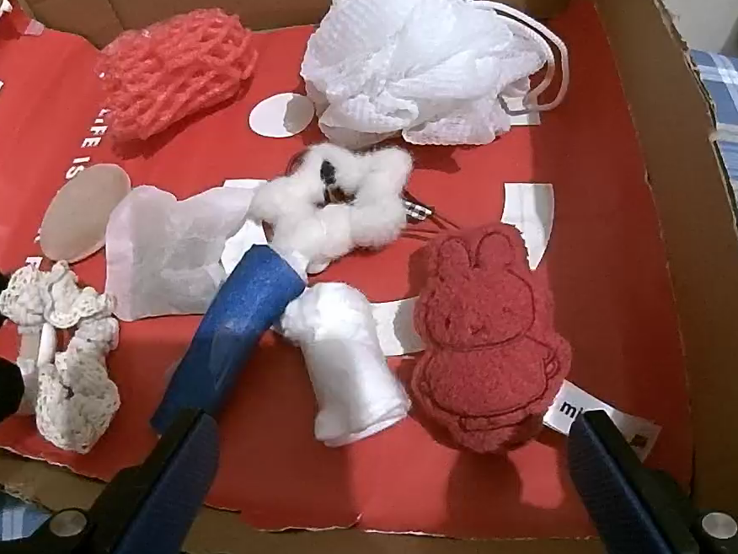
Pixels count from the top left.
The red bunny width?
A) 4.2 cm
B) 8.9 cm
A)
